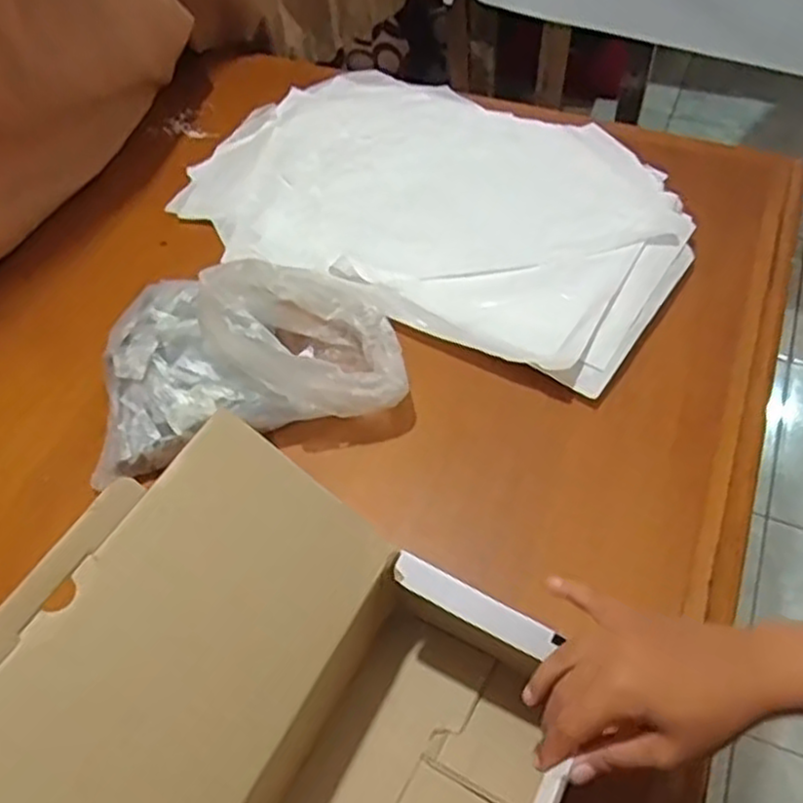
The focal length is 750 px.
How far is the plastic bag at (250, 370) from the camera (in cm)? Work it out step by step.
Edge pixels: (92, 476), (408, 386)
True span ≈ 28.7 cm
Apparent span = sqrt((408 - 92)^2 + (476 - 386)^2) = 329 px
Distance from the camera = focal length * true span / apparent span = 750 * 28.7 / 329 = 65.4 cm
